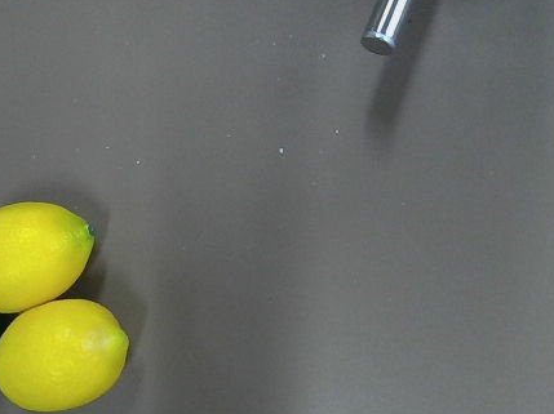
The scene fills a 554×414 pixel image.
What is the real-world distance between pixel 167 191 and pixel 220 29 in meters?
0.11

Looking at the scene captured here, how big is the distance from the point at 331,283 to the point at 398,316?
0.04m

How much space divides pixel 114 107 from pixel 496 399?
30.6cm

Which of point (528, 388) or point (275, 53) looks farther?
point (275, 53)

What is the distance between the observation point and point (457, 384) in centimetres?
35.5

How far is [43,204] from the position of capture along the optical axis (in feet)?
1.22

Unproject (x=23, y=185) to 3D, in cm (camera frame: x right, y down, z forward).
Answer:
(-17.7, -1.5, 41.3)

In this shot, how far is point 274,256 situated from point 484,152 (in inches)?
5.61

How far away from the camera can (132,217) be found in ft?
1.31

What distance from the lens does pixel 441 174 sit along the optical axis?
1.207 feet

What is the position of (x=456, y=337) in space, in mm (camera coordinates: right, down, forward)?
(107, 78, 358)

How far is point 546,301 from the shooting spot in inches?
13.83

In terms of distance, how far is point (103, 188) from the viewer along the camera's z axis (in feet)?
1.32

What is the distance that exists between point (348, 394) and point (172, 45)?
25.5 centimetres

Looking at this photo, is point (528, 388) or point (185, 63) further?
point (185, 63)

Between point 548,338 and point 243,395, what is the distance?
18.6 cm

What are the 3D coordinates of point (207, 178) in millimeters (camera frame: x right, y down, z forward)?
(-46, -19, 392)

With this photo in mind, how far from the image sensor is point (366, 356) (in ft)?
1.20

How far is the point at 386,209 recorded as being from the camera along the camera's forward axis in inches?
14.62

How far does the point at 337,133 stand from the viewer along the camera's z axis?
38.1 cm

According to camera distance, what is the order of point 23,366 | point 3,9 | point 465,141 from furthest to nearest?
point 3,9 → point 465,141 → point 23,366

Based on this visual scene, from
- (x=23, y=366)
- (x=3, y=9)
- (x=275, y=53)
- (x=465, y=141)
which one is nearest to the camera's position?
(x=23, y=366)

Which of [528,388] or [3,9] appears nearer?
[528,388]
